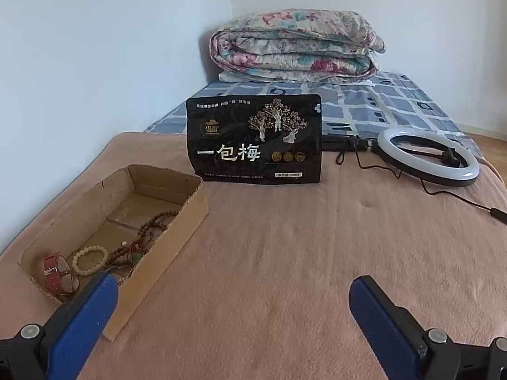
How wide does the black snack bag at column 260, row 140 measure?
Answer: 153 millimeters
